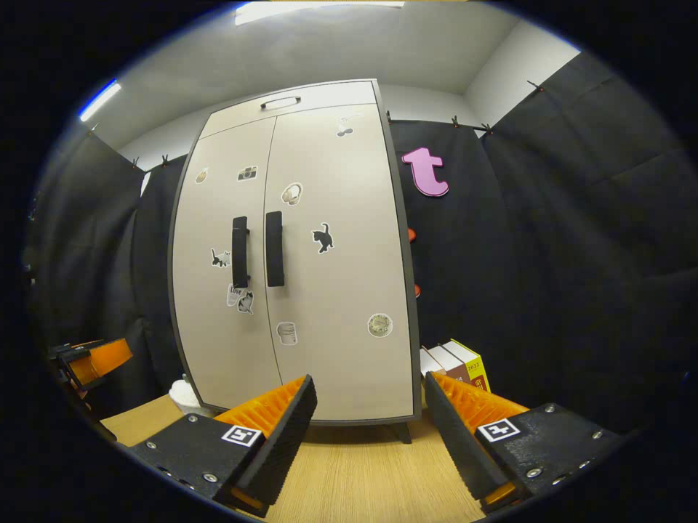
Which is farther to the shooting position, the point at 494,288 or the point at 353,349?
the point at 494,288

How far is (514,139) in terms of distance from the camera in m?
0.71

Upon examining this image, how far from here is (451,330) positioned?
2.699 feet

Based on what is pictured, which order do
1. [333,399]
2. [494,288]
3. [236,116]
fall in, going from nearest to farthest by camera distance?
[333,399] < [236,116] < [494,288]

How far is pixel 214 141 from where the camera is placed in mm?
478

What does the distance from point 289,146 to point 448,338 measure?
915 mm

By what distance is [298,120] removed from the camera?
462 mm

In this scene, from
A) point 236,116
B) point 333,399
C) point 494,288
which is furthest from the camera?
point 494,288

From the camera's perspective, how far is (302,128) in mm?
458

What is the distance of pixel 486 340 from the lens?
0.79m

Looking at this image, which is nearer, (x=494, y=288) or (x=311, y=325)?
(x=311, y=325)

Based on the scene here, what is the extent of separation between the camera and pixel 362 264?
41.6 centimetres

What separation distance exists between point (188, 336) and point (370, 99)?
805 millimetres

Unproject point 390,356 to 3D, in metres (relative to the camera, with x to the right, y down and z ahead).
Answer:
(0.077, 0.203, 0.397)

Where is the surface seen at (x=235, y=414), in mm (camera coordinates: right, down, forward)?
(-60, 87, 82)

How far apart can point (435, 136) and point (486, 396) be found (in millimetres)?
1220

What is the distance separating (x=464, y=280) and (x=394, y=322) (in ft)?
1.89

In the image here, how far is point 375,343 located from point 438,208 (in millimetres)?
726

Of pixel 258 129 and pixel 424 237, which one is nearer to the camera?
pixel 258 129

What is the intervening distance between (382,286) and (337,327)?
11.7cm

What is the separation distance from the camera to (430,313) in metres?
0.84

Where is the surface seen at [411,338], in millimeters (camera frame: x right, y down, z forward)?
(116, 165, 400)

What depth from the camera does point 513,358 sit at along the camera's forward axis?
2.471 feet
